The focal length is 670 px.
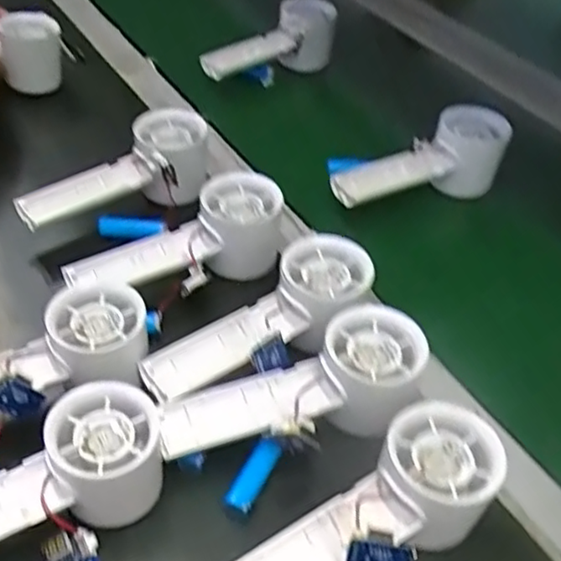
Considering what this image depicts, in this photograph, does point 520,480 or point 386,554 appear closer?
point 386,554

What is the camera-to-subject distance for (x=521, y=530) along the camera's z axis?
366 mm

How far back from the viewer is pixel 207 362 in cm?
41.6

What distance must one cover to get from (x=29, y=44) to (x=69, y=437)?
486 millimetres

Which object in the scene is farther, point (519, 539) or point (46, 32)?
point (46, 32)

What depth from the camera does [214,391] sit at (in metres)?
0.38

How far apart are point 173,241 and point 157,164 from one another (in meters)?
0.07

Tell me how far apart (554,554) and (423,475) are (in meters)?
0.10

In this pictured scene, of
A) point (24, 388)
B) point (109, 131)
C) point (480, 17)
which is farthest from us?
point (480, 17)

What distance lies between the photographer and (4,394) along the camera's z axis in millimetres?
345

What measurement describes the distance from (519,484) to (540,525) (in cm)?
2.3

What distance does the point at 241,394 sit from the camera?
1.260ft

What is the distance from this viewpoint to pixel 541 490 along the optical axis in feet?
1.22

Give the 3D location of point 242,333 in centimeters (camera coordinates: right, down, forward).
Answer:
(-2.5, 3.5, 42.8)

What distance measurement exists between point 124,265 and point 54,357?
102mm

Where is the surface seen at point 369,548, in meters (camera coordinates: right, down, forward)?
(0.040, 0.121, 0.297)

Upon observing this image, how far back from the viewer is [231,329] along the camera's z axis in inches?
16.60

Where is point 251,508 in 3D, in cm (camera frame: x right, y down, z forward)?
(-1.6, 12.2, 34.8)

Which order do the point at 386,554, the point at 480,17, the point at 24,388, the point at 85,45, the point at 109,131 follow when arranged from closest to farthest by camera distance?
the point at 386,554 → the point at 24,388 → the point at 109,131 → the point at 85,45 → the point at 480,17

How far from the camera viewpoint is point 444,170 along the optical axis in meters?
0.58

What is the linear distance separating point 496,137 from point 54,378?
41.5cm

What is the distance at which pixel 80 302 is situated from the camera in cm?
38.9

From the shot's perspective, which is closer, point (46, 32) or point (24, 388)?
point (24, 388)
